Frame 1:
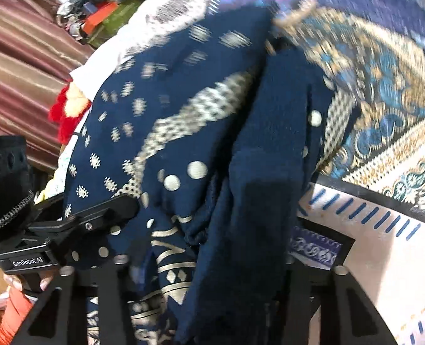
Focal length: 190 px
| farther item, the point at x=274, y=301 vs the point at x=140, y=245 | point at x=140, y=245 |
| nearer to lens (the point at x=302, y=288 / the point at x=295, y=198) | point at x=302, y=288 |
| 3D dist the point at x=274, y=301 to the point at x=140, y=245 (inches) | 3 |
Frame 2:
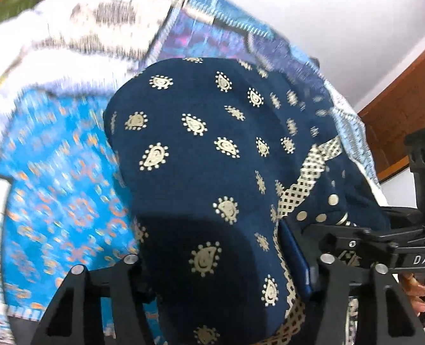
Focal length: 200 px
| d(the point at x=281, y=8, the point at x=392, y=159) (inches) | 67 |
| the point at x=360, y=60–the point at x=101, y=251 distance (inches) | 83 |
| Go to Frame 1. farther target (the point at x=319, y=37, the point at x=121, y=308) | point at x=319, y=37 |
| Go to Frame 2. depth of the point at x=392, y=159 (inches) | 51 |
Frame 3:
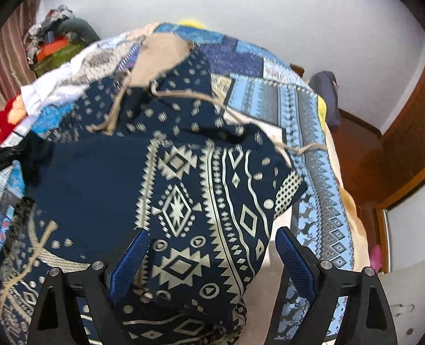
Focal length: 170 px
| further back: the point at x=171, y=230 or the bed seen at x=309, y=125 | bed seen at x=309, y=125 |
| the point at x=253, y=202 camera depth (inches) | 5 |
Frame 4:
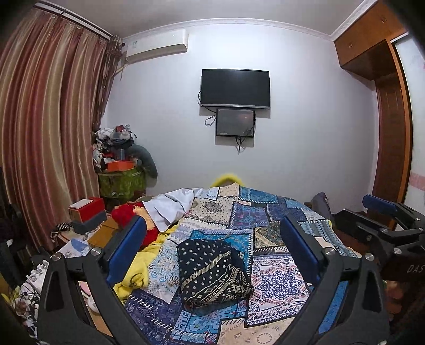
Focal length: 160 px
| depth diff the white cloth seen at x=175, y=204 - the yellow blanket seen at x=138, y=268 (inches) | 22 |
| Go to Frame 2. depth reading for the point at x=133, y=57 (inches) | 10 |
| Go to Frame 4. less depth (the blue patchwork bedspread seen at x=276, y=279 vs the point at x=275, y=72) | blue patchwork bedspread seen at x=276, y=279 |
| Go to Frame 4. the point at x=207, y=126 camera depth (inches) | 70 |
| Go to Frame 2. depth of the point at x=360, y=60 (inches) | 47 |
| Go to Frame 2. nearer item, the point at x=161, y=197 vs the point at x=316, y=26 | point at x=161, y=197 |
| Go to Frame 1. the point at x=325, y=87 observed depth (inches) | 4 |
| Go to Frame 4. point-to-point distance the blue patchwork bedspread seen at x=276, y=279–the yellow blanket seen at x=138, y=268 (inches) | 16 |
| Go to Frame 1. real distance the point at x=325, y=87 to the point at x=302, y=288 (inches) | 4 |
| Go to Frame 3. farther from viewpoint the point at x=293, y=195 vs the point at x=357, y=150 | point at x=357, y=150 |
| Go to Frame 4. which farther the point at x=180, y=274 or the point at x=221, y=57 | point at x=221, y=57 |
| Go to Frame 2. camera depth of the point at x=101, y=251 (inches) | 6 |
